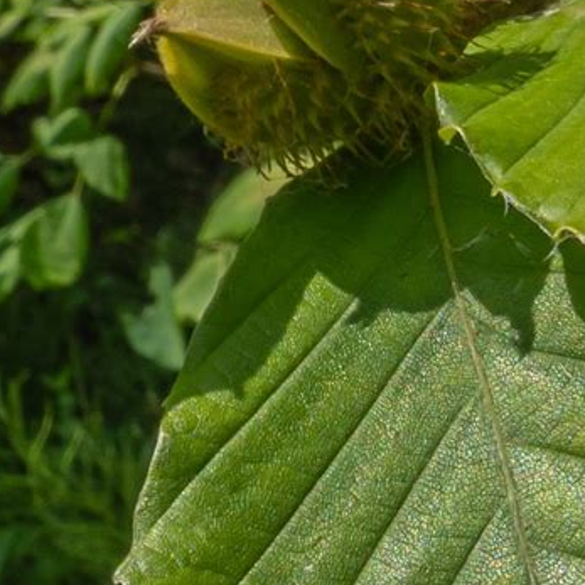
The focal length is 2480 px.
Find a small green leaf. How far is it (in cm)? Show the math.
Position in the image: (157, 324)
Edge pixels: (155, 265), (162, 368)
Size in pixels = sqrt((162 - 155)^2 + (368 - 265)^2) = 103 px
Real size ≈ 1.3 cm
Distance from the camera = focal length * real size / size in pixels = 2480 * 1.3 / 103 = 31.3 cm
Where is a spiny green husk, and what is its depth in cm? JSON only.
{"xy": [341, 16], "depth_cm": 15.5}
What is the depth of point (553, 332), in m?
0.157
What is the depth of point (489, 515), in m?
0.155
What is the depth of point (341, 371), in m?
0.159
